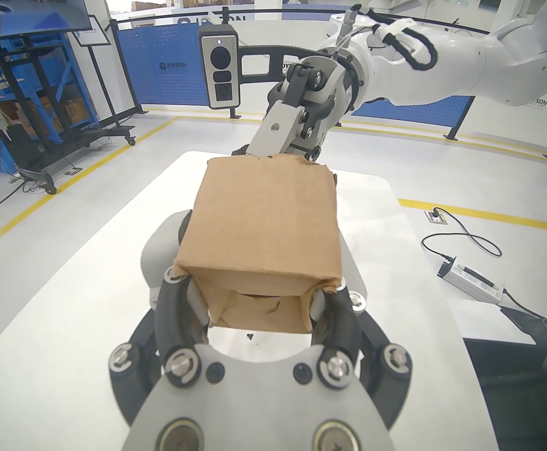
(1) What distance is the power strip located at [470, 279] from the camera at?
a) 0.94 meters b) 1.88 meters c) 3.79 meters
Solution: a
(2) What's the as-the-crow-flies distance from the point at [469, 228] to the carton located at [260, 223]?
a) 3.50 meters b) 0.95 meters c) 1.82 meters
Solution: c
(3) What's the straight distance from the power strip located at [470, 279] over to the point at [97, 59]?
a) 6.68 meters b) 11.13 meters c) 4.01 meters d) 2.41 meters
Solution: c
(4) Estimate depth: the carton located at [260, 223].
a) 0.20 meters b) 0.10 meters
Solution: b
